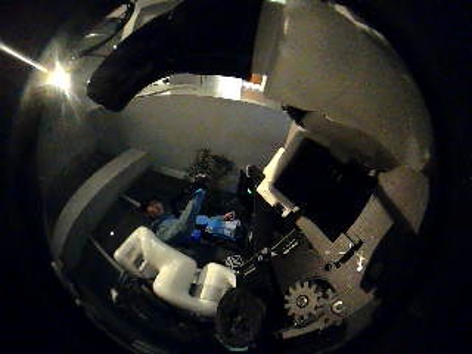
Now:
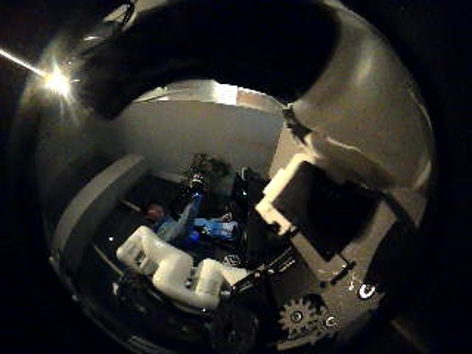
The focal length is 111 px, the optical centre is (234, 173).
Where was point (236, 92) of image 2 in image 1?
[239, 87]
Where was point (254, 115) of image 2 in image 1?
[257, 111]
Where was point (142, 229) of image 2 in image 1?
[141, 229]
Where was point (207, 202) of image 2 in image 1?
[209, 201]
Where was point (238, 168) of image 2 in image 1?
[242, 165]
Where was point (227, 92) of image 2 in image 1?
[230, 87]
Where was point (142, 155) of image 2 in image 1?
[143, 151]
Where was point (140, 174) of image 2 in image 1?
[142, 170]
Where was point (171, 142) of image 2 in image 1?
[174, 137]
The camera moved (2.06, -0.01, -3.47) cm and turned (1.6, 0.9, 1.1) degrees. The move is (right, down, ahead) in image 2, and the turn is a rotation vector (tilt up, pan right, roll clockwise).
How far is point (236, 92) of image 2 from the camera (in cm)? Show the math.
Same point in image 1: (239, 87)
Lens distortion: too large to triangulate
Depth by eye: about 364.3 cm
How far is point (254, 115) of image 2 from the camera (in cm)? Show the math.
Same point in image 1: (257, 111)
Lens distortion: too large to triangulate
Depth by eye: about 157.0 cm
